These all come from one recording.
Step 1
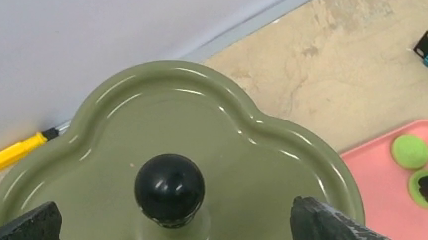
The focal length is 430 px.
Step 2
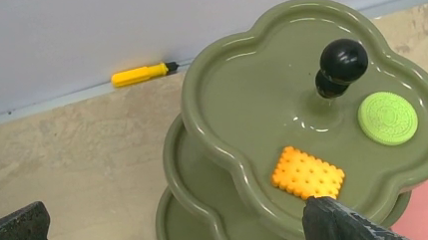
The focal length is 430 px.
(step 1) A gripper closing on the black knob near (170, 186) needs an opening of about 29 mm.
